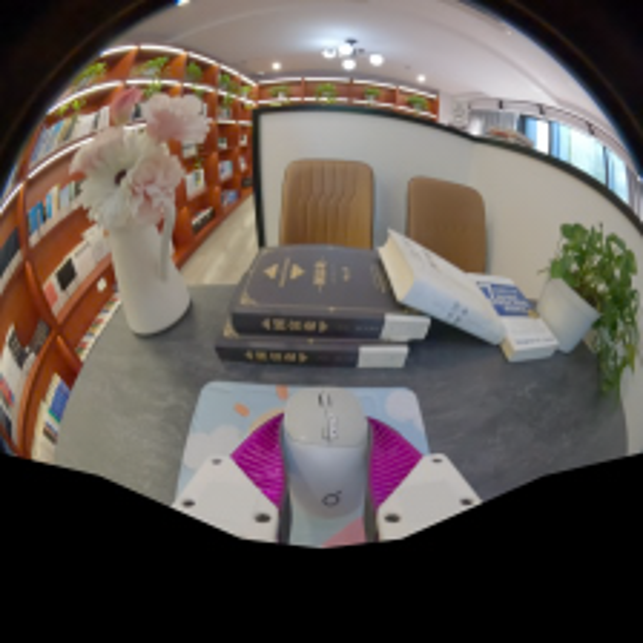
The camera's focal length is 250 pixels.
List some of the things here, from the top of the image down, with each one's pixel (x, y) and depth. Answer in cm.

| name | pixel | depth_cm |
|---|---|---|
| pink flower | [153, 182] | 18.9 |
| brown leather chair | [328, 202] | 102.9 |
| brown leather chair | [443, 216] | 82.5 |
| white book | [420, 279] | 26.4 |
| thick dark gray book | [325, 291] | 30.9 |
| white flower vase | [153, 291] | 30.6 |
| white book | [526, 334] | 31.0 |
| thick dark gray book | [231, 345] | 28.8 |
| colorful mouse pad | [225, 414] | 24.9 |

